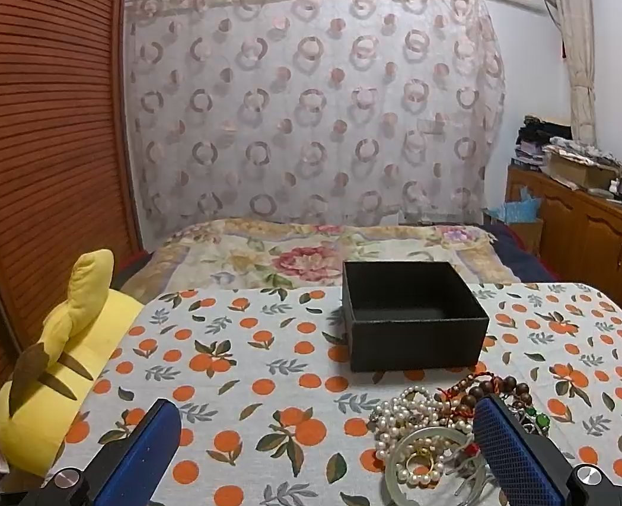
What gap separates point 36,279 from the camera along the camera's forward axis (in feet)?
2.300

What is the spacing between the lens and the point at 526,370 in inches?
12.15

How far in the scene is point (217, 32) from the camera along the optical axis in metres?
1.839

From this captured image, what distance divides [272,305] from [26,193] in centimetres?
70.3

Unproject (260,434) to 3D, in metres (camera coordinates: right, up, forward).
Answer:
(-0.041, -0.140, 0.257)

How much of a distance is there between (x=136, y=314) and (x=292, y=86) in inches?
69.33

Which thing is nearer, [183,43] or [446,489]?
[446,489]

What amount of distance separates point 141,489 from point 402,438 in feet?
0.649

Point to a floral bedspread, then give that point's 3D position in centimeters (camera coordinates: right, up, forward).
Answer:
(322,249), at (4.2, 1.3, 135.9)

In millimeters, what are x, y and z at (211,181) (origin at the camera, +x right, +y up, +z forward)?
(-607, 446, 2167)

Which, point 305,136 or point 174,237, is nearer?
point 174,237

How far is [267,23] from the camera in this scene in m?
1.838

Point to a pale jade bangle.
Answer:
(432, 487)

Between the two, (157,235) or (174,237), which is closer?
(174,237)

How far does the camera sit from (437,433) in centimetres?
22.4

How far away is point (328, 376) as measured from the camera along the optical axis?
32.0 centimetres

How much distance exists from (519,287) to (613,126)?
1966mm

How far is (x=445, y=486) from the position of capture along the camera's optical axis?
203 mm

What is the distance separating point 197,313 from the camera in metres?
0.427

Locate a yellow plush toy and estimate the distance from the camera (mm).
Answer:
(55,368), 437 mm
